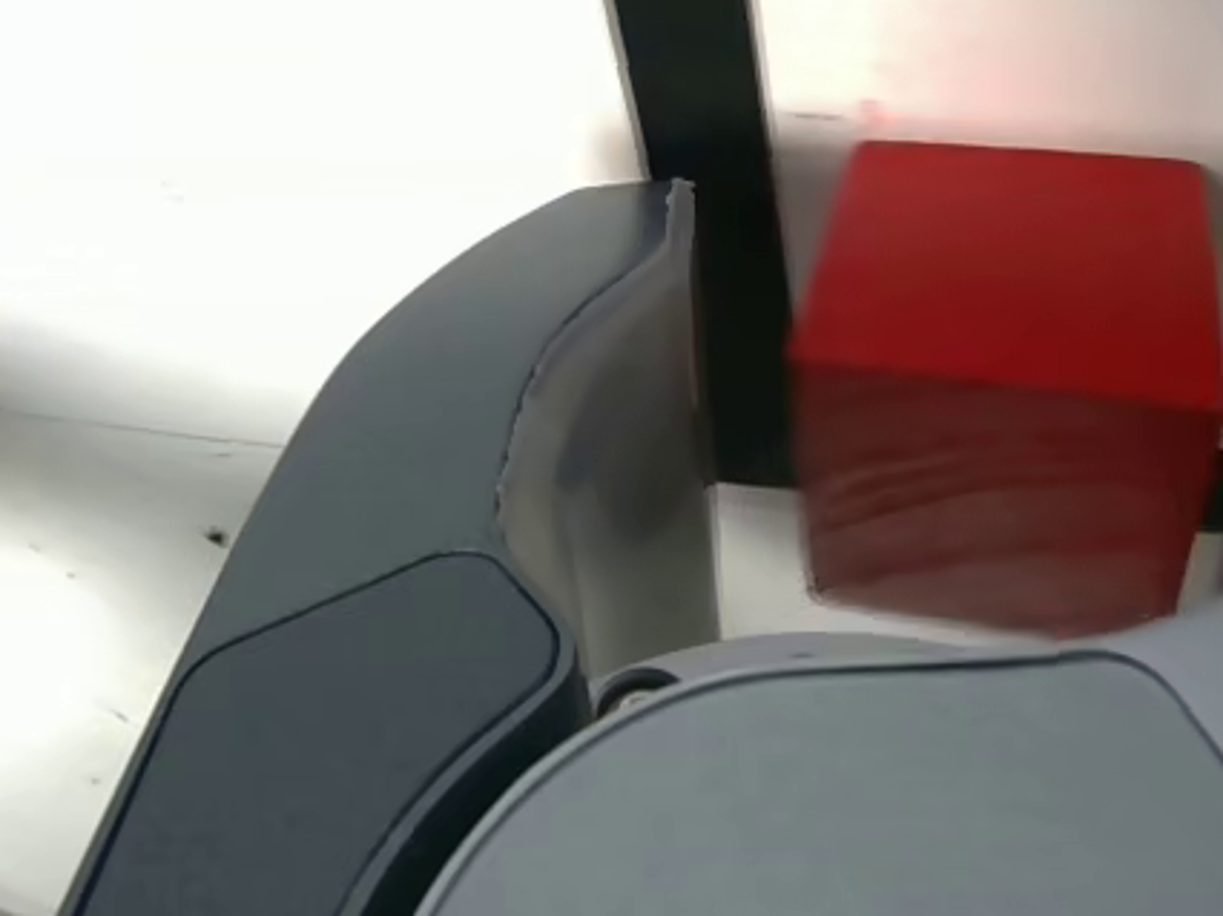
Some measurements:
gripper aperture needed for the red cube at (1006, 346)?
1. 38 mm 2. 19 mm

1

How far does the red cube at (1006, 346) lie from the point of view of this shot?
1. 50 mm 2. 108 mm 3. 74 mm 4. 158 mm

2

